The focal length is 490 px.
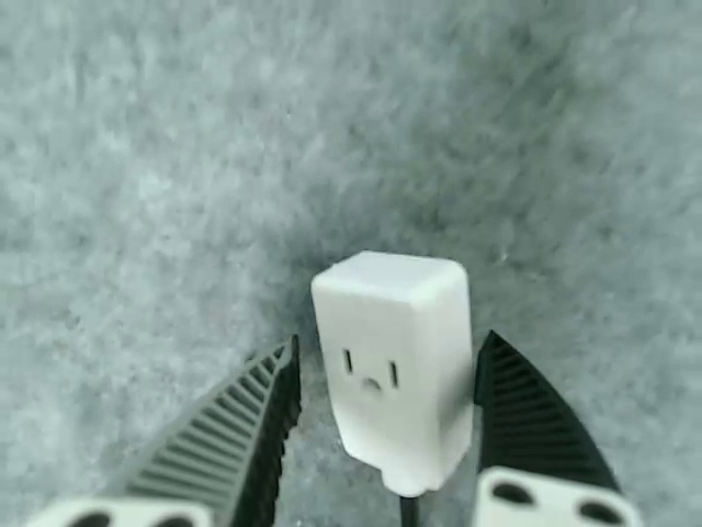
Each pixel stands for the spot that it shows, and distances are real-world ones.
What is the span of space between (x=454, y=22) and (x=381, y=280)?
61 millimetres

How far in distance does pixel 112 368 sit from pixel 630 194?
0.137m

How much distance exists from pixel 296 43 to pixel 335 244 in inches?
1.80

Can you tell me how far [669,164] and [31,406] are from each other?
17.1 centimetres

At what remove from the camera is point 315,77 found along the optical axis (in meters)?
0.110

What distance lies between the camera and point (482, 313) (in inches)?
5.12

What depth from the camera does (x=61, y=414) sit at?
0.411 ft

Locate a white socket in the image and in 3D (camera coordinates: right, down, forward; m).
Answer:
(392, 352), at (0.008, 0.018, 0.097)

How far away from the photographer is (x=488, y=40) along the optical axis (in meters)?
0.112

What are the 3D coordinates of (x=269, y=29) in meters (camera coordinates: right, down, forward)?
(-0.017, -0.050, 0.107)

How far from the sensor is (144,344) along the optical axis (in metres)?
0.123

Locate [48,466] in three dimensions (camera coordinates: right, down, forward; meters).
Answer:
(-0.078, 0.053, 0.129)

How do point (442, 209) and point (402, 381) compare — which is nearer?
point (402, 381)

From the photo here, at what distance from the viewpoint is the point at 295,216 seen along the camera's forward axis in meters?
0.118

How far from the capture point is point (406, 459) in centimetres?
10.7

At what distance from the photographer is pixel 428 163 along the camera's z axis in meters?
0.118
